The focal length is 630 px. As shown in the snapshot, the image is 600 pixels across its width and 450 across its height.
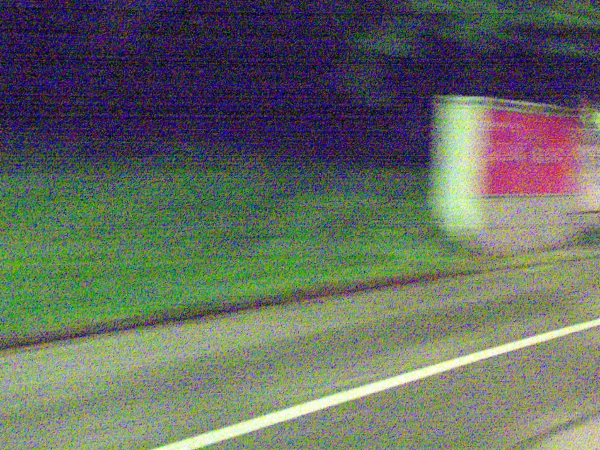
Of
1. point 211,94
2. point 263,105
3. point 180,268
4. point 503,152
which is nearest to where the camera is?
point 180,268

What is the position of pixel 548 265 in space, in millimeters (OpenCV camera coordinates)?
(2980, 489, 7229)

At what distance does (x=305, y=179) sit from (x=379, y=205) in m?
1.83

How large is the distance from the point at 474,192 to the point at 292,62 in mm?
10682

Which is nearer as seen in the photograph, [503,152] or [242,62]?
[503,152]

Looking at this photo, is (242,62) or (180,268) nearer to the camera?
(180,268)

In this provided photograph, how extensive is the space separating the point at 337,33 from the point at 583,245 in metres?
4.48

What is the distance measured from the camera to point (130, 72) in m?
15.5

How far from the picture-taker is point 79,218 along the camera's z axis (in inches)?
242

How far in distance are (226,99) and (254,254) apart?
11214mm

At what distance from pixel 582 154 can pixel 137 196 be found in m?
5.90

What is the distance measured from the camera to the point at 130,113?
51.0 feet

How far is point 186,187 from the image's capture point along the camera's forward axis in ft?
23.8

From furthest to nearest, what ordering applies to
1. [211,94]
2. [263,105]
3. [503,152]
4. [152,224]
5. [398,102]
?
[398,102] > [263,105] > [211,94] > [503,152] > [152,224]

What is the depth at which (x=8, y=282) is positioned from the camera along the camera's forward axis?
4984 millimetres

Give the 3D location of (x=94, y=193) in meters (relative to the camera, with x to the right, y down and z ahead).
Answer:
(-1.97, -0.32, 6.56)

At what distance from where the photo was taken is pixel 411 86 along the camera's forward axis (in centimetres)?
2297

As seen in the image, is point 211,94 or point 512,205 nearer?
point 512,205

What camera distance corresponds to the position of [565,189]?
8220 mm

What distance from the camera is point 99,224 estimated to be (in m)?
6.13

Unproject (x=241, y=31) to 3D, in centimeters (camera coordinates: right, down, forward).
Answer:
(-146, -469, 1590)

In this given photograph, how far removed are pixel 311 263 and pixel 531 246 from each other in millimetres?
3461

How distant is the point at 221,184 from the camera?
7731 mm
